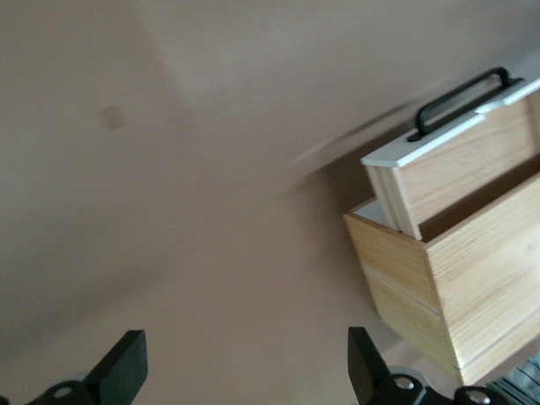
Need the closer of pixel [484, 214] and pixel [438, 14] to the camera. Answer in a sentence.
Of pixel [484, 214] and pixel [438, 14], the lower depth value goes to pixel [484, 214].
